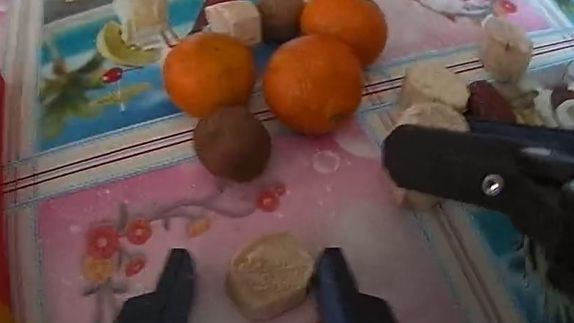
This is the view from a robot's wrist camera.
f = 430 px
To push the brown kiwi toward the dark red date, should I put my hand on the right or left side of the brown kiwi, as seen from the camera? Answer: left
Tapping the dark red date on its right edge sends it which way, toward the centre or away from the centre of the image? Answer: toward the centre
